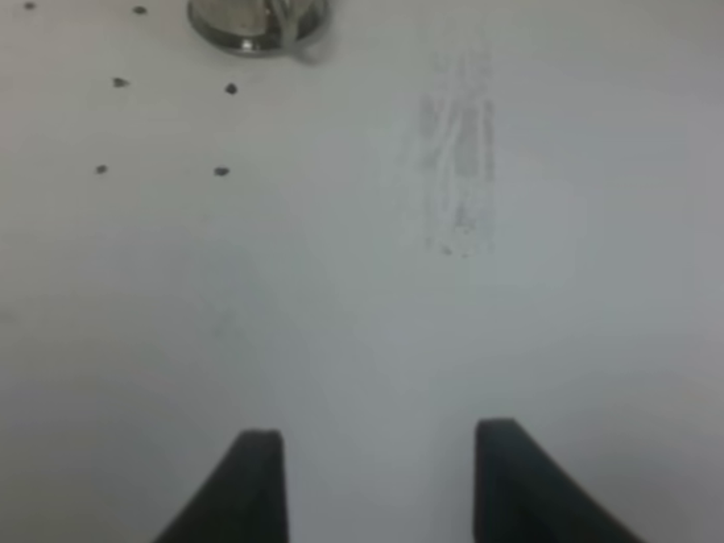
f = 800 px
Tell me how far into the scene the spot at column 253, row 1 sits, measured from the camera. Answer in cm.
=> 49.5
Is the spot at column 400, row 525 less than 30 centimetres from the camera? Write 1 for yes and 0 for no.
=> 0
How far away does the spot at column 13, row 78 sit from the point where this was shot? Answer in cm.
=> 51.1
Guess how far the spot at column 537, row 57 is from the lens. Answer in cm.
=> 52.7
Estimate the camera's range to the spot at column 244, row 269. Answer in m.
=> 0.435
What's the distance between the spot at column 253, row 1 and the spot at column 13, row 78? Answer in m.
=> 0.162
